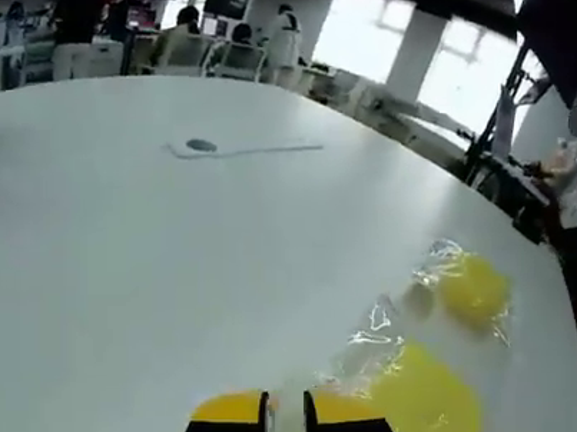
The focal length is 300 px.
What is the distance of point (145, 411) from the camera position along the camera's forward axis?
0.111m

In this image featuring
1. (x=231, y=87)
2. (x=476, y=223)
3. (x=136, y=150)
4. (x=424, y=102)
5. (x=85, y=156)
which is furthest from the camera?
(x=424, y=102)

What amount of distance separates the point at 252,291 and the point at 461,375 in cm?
17.5

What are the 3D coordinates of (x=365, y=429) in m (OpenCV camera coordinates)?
(0.022, 0.058, 0.066)

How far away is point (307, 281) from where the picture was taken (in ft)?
0.751

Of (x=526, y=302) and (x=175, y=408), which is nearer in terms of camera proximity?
(x=175, y=408)

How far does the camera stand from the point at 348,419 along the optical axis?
71 mm

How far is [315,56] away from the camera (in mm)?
5264

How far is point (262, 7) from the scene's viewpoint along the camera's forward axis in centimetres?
560.5

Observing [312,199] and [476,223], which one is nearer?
[312,199]

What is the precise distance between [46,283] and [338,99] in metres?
4.840

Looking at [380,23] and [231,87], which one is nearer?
[231,87]

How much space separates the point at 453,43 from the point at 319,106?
452.1 centimetres

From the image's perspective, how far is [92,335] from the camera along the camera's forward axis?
134mm

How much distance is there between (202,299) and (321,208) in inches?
7.52

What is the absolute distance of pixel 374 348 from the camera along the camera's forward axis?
0.188 m

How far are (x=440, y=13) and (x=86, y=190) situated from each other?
5603mm

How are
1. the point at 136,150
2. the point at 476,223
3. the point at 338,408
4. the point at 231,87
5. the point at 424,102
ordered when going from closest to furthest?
1. the point at 338,408
2. the point at 136,150
3. the point at 476,223
4. the point at 231,87
5. the point at 424,102

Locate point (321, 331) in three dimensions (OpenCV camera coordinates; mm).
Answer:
(22, 76, 189)

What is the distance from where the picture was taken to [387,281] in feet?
0.853

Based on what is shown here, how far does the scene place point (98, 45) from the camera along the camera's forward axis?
198.1 centimetres

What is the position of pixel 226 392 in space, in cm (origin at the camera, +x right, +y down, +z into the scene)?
(-3.2, 8.9, 13.3)

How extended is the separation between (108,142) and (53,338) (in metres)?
0.288
